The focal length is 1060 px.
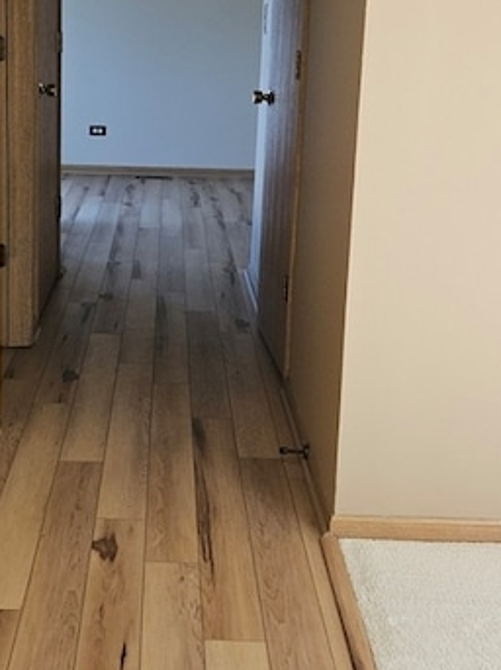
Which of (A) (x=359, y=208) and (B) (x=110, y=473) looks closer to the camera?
(A) (x=359, y=208)

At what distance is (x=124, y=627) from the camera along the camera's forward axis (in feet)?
7.74

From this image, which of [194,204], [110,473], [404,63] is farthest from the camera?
[194,204]

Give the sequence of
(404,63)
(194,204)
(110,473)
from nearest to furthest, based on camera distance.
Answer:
1. (404,63)
2. (110,473)
3. (194,204)

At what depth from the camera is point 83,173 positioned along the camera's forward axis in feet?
26.3

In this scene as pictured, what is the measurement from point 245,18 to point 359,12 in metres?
5.55

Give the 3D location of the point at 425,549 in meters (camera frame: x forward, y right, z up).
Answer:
(2.79, 0.43, -0.53)

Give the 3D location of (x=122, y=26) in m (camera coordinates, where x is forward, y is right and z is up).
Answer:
(7.79, -0.97, 2.33)

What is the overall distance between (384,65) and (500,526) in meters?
1.21

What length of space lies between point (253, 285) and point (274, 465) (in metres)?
1.81

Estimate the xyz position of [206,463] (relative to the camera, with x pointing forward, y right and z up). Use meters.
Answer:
(3.19, -0.13, -0.37)

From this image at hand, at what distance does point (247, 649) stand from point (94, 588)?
401 mm

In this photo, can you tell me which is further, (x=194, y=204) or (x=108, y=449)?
(x=194, y=204)

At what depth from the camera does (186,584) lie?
255 cm

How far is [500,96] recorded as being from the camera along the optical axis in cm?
253

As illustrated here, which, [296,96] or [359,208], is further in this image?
[296,96]

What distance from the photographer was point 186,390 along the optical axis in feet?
12.2

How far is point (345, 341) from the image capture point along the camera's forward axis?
2.70 m

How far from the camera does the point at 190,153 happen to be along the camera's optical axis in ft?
26.7

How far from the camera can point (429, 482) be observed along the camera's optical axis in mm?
2822

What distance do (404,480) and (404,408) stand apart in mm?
198

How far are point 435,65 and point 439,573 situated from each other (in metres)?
1.21

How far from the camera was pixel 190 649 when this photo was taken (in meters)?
2.31
